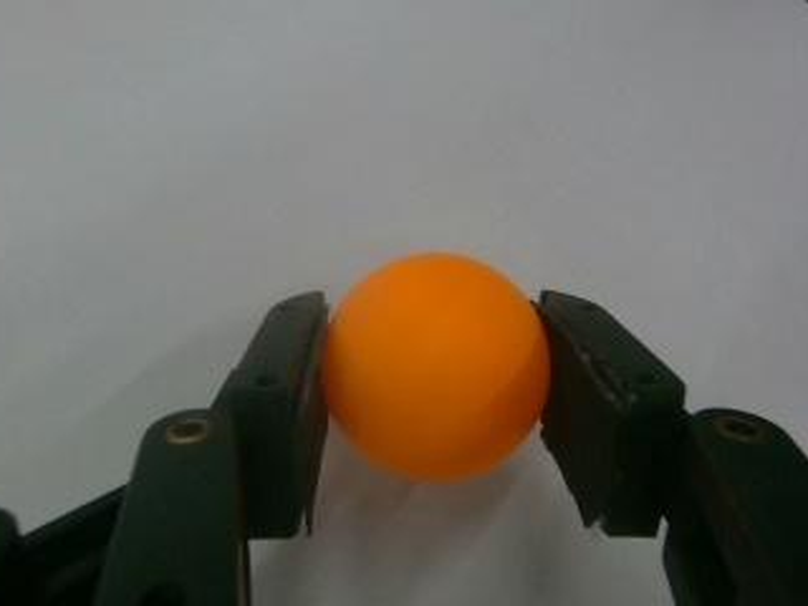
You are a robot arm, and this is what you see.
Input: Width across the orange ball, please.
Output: Roughly 3.2 cm
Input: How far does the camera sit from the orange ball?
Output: Roughly 7.0 cm
